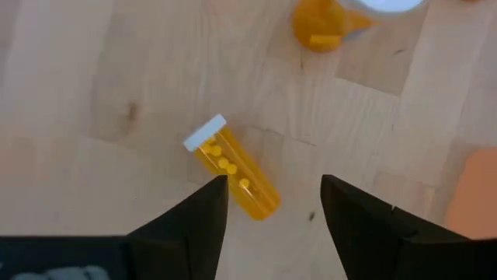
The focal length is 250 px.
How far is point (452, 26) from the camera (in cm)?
16.6
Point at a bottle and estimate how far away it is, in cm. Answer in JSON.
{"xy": [213, 143], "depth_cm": 14.1}
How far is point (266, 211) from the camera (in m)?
0.146
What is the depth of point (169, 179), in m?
0.154
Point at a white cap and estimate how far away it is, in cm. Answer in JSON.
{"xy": [214, 124], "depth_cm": 14.2}
